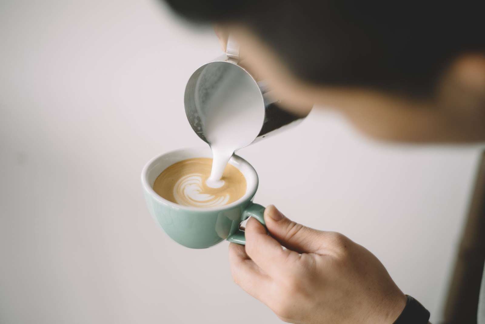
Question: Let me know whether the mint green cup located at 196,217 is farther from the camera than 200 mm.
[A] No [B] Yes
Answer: [B]

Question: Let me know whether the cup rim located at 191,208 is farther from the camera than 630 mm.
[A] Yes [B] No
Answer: [B]

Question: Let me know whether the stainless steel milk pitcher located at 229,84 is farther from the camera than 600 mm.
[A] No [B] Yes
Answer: [A]

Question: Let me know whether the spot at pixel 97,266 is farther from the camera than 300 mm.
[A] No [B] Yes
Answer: [B]

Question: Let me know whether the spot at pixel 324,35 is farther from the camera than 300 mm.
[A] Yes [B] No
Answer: [B]

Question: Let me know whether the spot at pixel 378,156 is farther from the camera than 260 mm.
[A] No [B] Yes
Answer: [B]

